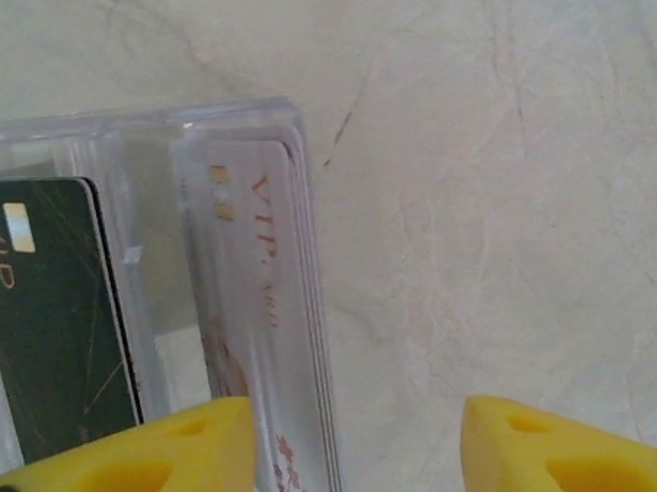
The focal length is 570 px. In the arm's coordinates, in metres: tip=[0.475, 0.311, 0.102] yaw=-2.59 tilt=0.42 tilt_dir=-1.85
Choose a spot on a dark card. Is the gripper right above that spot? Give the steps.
Dark card: at (51, 313)
Spot straight below the gripper: (268, 284)
Gap right in the image: about -0.052 m
Gap up in the image: about 0.009 m, ignoring height (the point only appears below the landing spot because of the viewpoint)
Image right, in the arm's axes = (cos(yaw), sin(yaw)) = (cos(-2.59), sin(-2.59)) = (-0.852, -0.524)
Image up, in the arm's axes = (-sin(yaw), cos(yaw)) = (0.524, -0.852)
Move = gap right * image right + gap up * image up = -0.052 * (-0.852, -0.524) + 0.009 * (0.524, -0.852) = (0.049, 0.020) m
Goal = tip + move = (0.475, 0.311) + (0.049, 0.020) = (0.524, 0.331) m
Distance to move = sqrt(0.049^2 + 0.020^2) = 0.053 m
Lined up (within 0.02 m)? 0.053 >= 0.02, so no
